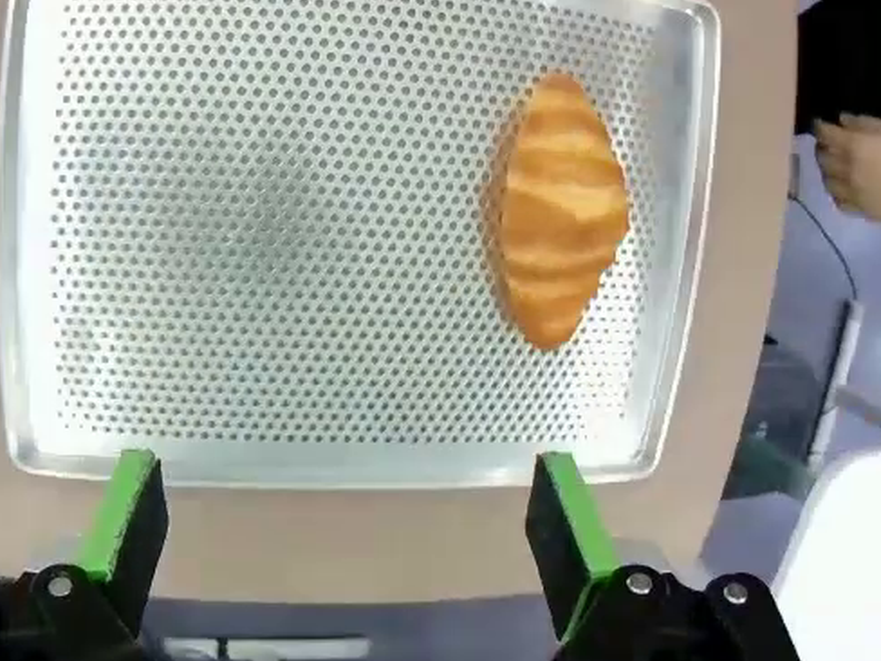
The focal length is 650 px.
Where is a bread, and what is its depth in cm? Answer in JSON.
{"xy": [564, 195], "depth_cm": 30.5}
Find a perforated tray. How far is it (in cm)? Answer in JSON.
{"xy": [255, 111], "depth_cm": 32.5}
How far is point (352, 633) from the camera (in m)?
1.444
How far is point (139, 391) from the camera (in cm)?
34.9
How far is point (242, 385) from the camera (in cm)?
35.5
